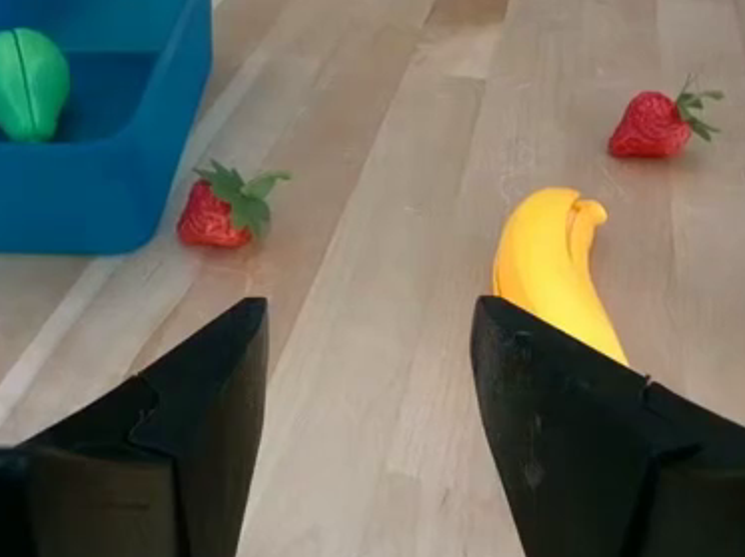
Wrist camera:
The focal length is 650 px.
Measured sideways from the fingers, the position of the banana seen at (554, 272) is 0.072 meters to the right.
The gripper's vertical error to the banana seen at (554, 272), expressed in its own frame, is 0.039 meters down.
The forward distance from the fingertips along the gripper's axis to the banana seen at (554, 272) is 0.106 meters.
